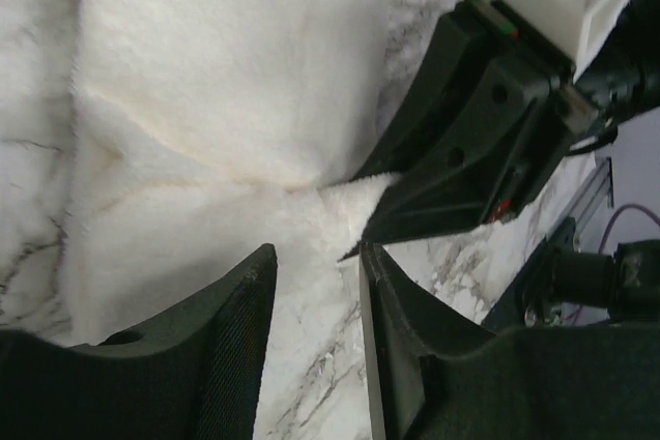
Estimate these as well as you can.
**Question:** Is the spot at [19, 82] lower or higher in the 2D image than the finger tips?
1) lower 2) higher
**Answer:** 2)

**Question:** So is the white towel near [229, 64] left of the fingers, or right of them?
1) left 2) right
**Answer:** 1)

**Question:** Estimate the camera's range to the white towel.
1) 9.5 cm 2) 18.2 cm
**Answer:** 2)

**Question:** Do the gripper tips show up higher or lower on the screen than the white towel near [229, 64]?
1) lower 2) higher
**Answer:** 1)

